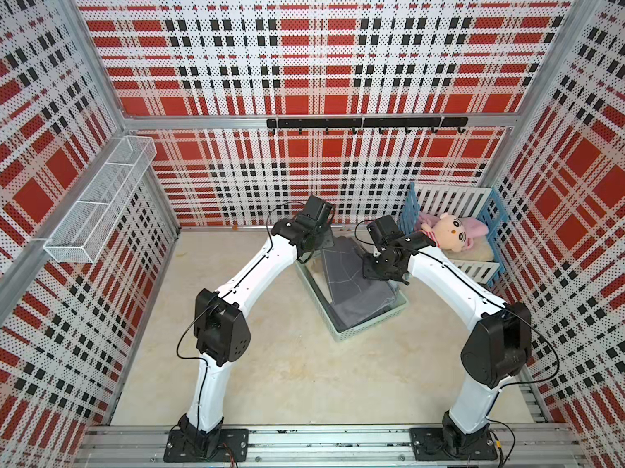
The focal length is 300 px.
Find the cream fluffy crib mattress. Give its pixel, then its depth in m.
(482, 248), 1.052 m
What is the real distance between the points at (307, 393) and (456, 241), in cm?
66.4
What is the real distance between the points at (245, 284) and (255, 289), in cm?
2.0
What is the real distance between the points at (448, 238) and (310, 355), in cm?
57.6
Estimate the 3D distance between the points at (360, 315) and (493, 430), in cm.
43.8
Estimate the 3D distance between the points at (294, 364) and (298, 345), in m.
0.06
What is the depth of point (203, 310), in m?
0.54
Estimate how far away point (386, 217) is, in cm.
70.6
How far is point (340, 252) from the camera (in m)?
0.95
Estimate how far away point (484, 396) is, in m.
0.54
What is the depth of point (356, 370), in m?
0.87
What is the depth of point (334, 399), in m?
0.83
